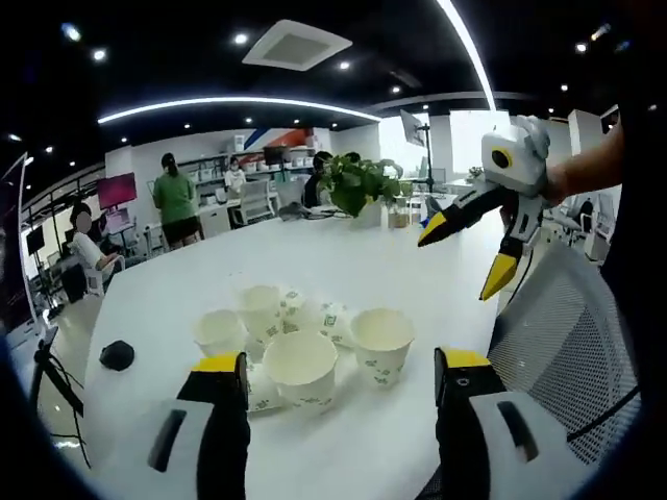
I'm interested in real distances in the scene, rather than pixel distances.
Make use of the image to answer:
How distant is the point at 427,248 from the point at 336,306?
0.45 metres

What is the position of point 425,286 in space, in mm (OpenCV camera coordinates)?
(187, 81, 442)

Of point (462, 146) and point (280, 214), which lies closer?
point (280, 214)

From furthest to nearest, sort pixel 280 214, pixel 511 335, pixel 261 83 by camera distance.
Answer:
pixel 261 83 → pixel 280 214 → pixel 511 335

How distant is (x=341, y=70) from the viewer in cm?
305.2

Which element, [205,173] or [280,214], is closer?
[280,214]

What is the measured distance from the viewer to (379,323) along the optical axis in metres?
0.25

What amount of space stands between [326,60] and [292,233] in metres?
3.54

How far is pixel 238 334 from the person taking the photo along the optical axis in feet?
0.78

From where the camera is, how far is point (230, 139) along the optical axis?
463.2cm

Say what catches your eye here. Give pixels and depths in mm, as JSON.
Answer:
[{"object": "green leafy potted plant", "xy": [360, 186], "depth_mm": 825}, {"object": "round white table", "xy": [344, 266], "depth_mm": 580}]

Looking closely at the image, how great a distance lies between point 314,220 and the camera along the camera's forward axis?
3.818 feet

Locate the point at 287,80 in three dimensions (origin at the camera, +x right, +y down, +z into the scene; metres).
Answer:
(-0.962, -3.146, 3.140)

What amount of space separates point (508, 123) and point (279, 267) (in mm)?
5957

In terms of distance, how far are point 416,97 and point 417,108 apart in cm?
59.1

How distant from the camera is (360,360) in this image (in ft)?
0.72

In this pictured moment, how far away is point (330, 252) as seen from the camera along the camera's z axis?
27.01 inches

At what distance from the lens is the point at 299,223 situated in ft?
3.65
